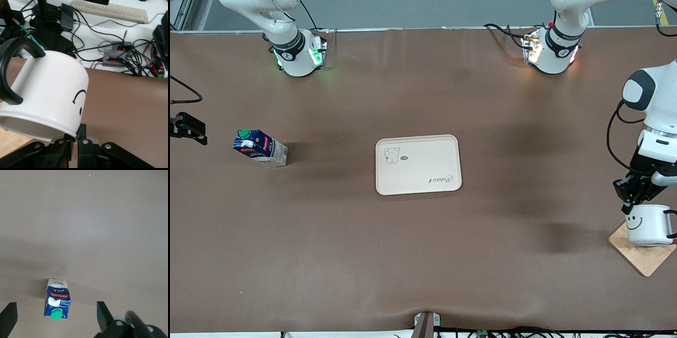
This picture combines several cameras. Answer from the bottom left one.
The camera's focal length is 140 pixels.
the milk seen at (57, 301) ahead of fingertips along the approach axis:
20.9 centimeters
